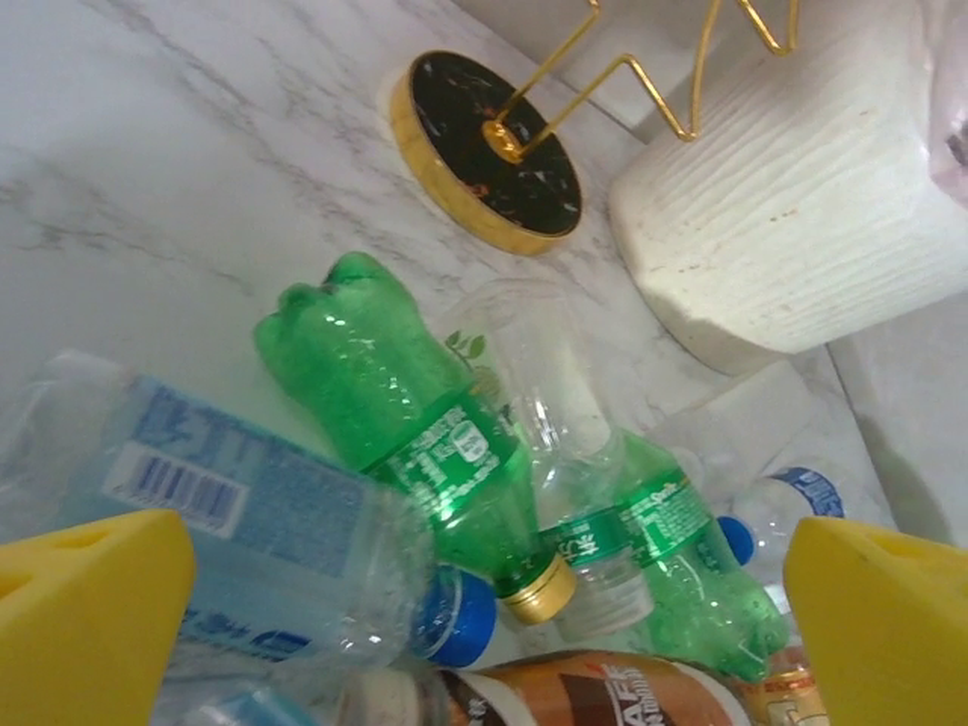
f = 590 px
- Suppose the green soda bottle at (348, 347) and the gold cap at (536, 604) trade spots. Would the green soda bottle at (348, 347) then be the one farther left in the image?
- no
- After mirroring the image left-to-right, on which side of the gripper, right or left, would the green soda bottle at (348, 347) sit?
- right
